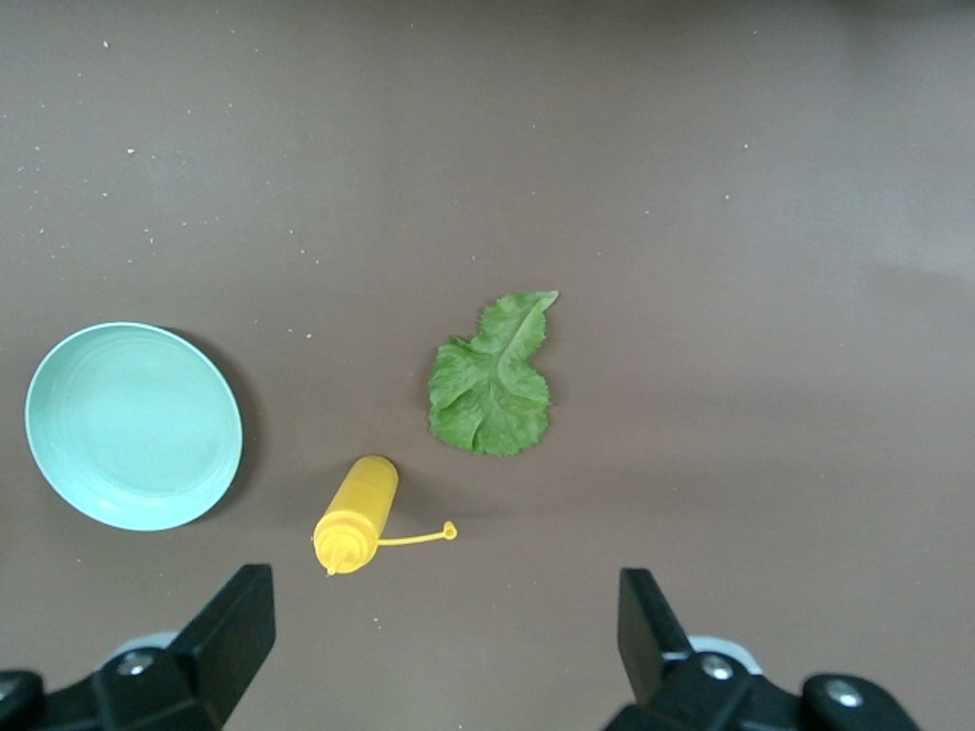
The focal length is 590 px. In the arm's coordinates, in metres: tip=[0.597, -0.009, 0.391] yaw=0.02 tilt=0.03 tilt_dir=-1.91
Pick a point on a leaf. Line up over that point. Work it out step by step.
Leaf: at (489, 396)
Going straight down, the gripper lands at: (480, 373)
Offset right in the picture ≈ 0.008 m
Offset up in the picture ≈ -0.023 m
Picture right, in the arm's axes = (cos(yaw), sin(yaw)) = (cos(0.02), sin(0.02)) = (1.000, 0.020)
Picture up, in the arm's axes = (-sin(yaw), cos(yaw)) = (-0.020, 1.000)
Move = offset right × picture right + offset up × picture up = 0.008 × (1.000, 0.020) + (-0.023) × (-0.020, 1.000) = (0.008, -0.023) m
Target = tip + move = (0.597, -0.009) + (0.008, -0.023) = (0.605, -0.032) m
Length of the move = √(0.008² + (-0.023)²) = 0.024 m
Lined up before the move (within 0.02 m)? 0.024 ≥ 0.02, so no
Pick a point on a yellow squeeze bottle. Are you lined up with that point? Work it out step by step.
Yellow squeeze bottle: at (346, 533)
Going straight down, the gripper lands at: (480, 373)
Offset right in the picture ≈ -0.095 m
Offset up in the picture ≈ -0.096 m
Picture right, in the arm's axes = (cos(yaw), sin(yaw)) = (cos(0.02), sin(0.02)) = (1.000, 0.020)
Picture up, in the arm's axes = (-sin(yaw), cos(yaw)) = (-0.020, 1.000)
Move = offset right × picture right + offset up × picture up = -0.095 × (1.000, 0.020) + (-0.096) × (-0.020, 1.000) = (-0.093, -0.098) m
Target = tip + move = (0.597, -0.009) + (-0.093, -0.098) = (0.504, -0.107) m
Length of the move = √((-0.093)² + (-0.098)²) = 0.135 m
Lined up (within 0.02 m)? 0.135 ≥ 0.02, so no
